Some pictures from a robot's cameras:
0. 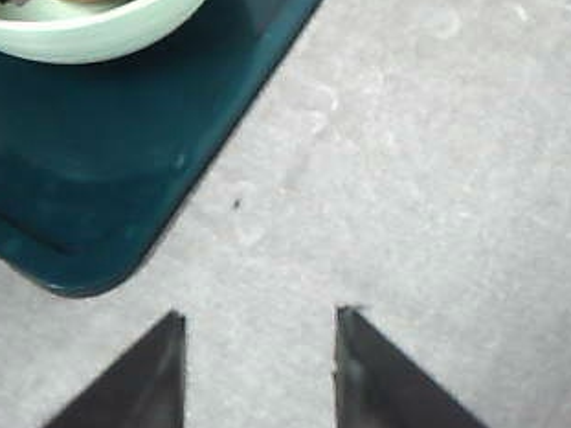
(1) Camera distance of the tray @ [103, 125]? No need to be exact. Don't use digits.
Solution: Three hundred twenty millimetres.
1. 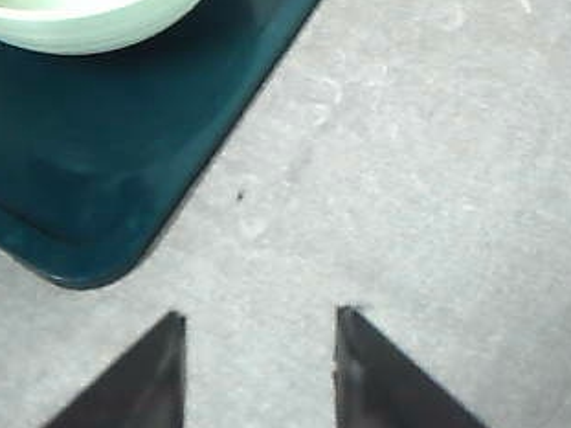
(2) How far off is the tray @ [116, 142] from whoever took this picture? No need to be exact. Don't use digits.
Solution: Three hundred fourteen millimetres.
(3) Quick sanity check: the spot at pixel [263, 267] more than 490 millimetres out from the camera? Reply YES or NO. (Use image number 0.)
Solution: NO.
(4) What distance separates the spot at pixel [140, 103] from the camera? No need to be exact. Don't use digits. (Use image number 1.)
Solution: Three hundred twenty-one millimetres.
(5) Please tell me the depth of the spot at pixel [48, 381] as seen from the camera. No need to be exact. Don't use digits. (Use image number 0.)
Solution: Two hundred eighty-five millimetres.
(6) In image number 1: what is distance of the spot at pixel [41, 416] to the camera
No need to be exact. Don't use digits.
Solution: Two hundred seventy-nine millimetres.
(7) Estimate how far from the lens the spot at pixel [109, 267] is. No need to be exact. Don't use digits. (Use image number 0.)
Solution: Two hundred ninety-one millimetres.
